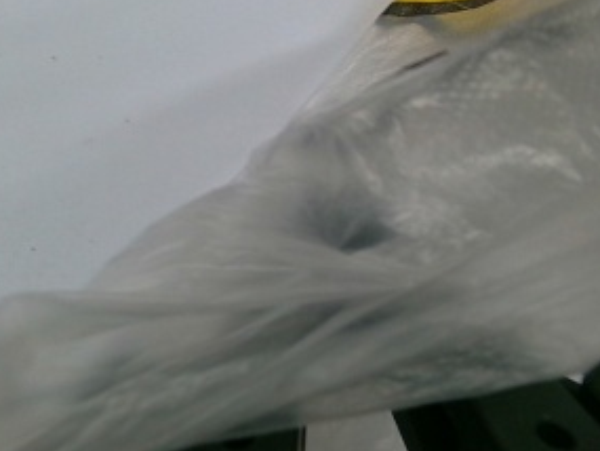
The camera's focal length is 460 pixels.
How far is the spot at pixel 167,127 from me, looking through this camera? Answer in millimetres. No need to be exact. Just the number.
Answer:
115
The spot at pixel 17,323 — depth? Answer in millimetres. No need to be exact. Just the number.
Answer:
74
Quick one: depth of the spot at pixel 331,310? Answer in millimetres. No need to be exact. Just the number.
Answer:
82
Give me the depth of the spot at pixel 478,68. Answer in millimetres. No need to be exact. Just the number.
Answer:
138
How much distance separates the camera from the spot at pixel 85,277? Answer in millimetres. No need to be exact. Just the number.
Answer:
84
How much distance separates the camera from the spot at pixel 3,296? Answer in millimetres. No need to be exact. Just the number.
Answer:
87
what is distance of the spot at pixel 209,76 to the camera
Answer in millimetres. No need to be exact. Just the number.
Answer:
122
